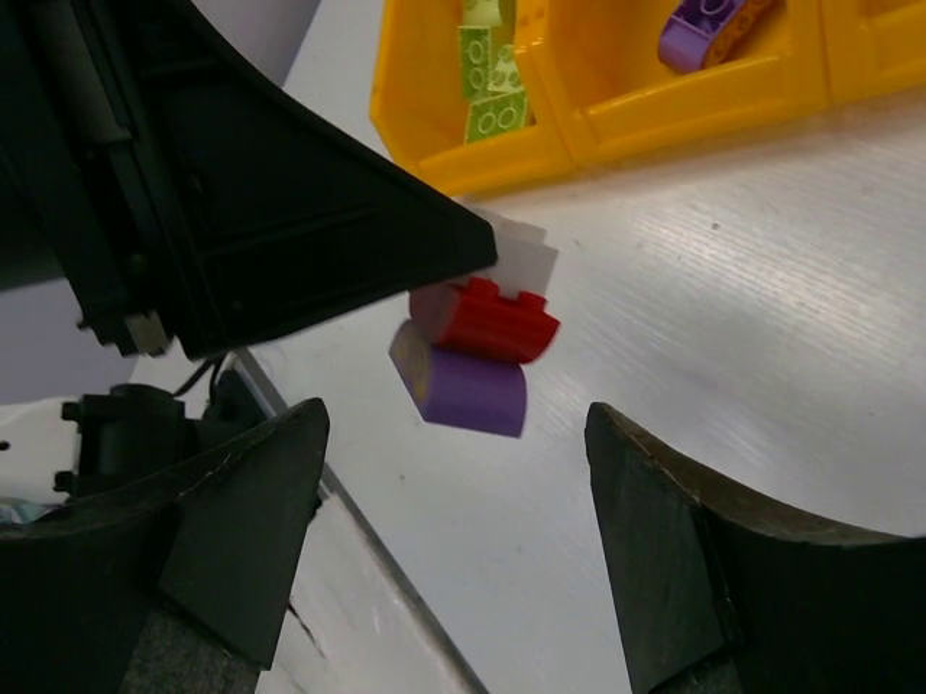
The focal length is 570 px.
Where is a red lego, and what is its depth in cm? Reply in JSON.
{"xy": [468, 318], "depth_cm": 16.2}
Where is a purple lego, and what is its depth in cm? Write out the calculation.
Pixel: (465, 391)
Edge pixels: (442, 422), (469, 355)
Size in the image = √((469 - 442)² + (422 - 355)²) = 72 px
Actual size ≈ 2.1 cm
Distance = focal length · actual size / size in the image = 570 · 2.1 / 72 = 16.6 cm
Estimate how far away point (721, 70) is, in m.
0.245
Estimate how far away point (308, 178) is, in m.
0.139
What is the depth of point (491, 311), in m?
0.163
